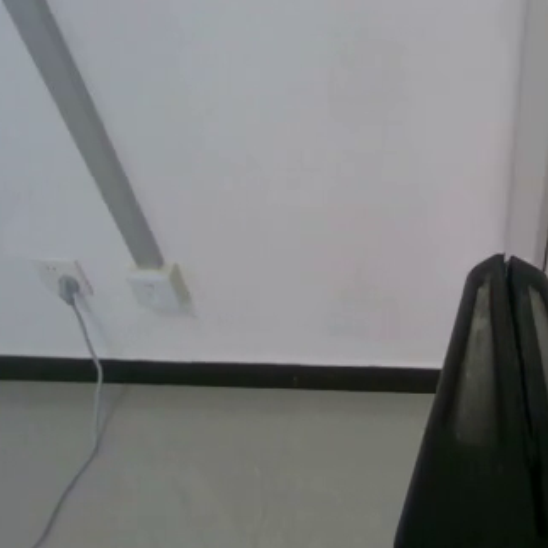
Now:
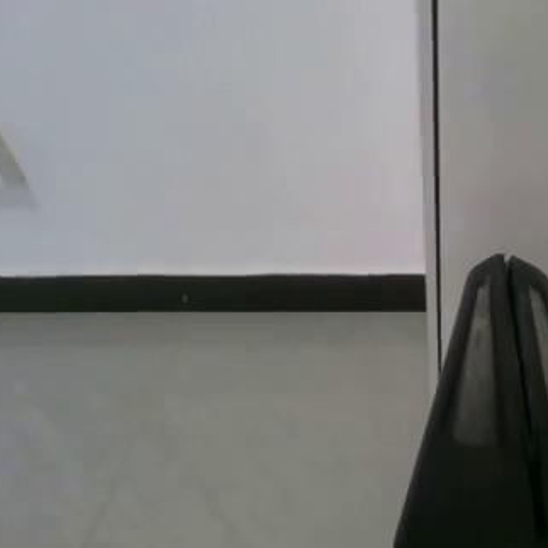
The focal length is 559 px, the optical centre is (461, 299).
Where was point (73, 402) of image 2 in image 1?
[220, 466]
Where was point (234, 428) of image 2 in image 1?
[346, 493]
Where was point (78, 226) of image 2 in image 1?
[225, 329]
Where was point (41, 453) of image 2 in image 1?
[203, 508]
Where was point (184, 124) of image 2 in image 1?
[319, 268]
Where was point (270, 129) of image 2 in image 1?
[384, 273]
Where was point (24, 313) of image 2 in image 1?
[170, 384]
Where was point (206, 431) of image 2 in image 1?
[325, 495]
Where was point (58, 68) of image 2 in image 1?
[233, 232]
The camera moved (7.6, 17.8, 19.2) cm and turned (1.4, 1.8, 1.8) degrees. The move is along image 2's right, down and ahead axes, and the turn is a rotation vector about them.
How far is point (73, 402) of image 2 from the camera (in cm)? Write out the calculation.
In image 1: (220, 466)
Lens distortion: small
With the camera's turn undone = (220, 466) rotated by (-1.4, -1.8, -1.8) degrees = (203, 491)
Shift in x = 203 - 73 = 130 px
Pixels from centre = 203 - 461 = -258 px
Depth = (focal length * move right - pixels from centre * move ahead) / shift = (559 * 7.6 - (-258) * 19.2) / 130 = (4248.4 - (-4953.6)) / 130 = 9202 / 130 = 70.8 cm
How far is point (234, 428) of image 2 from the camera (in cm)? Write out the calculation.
In image 1: (346, 493)
Lens distortion: small
With the camera's turn undone = (346, 493) rotated by (-1.4, -1.8, -1.8) degrees = (333, 514)
Shift in x = 333 - 234 = 99 px
Pixels from centre = 333 - 461 = -128 px
Depth = (focal length * move right - pixels from centre * move ahead) / shift = (559 * 7.6 - (-128) * 19.2) / 99 = (4248.4 - (-2457.6)) / 99 = 6706 / 99 = 67.7 cm
